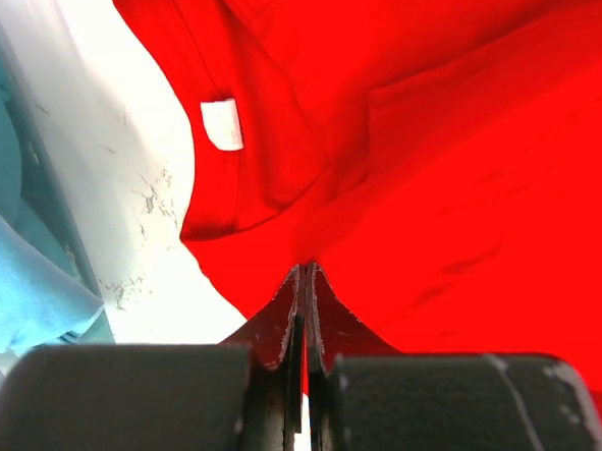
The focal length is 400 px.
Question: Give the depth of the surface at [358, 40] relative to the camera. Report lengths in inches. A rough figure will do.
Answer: 7 in.

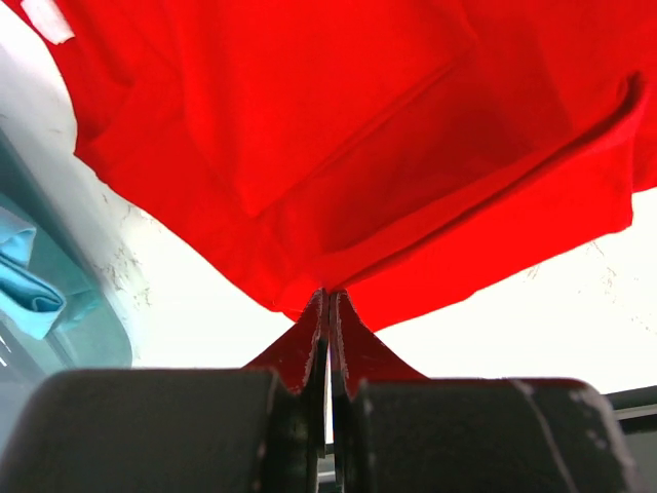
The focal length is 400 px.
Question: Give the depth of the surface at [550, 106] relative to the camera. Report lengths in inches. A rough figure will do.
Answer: 8 in.

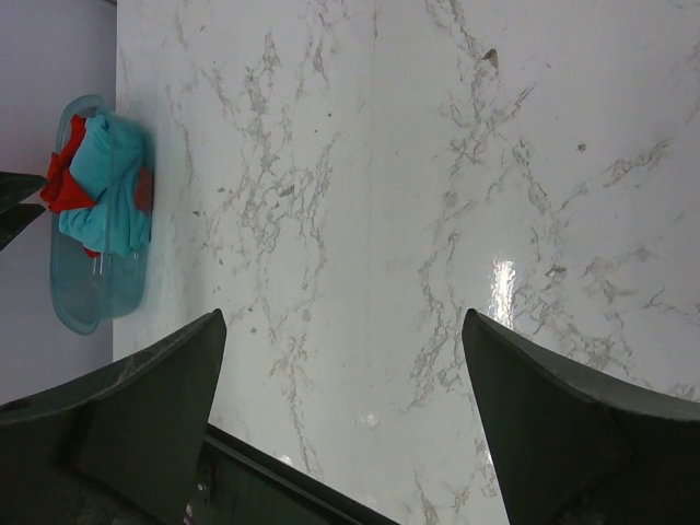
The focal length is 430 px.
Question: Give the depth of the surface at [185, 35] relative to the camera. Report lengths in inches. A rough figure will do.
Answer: 24 in.

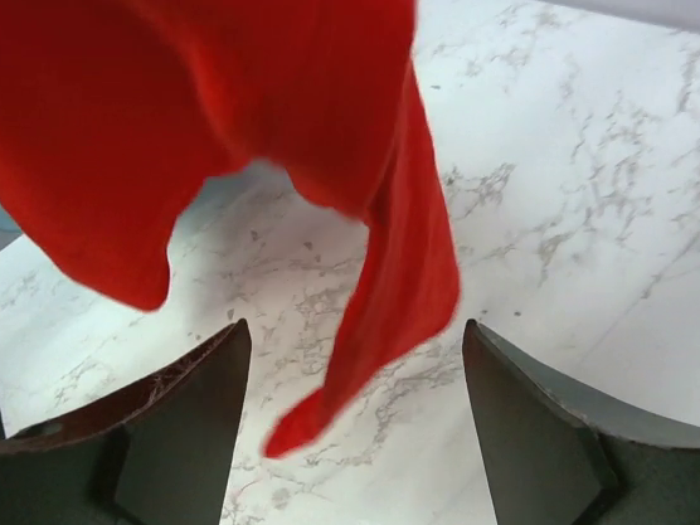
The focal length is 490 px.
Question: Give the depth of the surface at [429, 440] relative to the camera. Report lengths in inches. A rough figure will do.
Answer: 12 in.

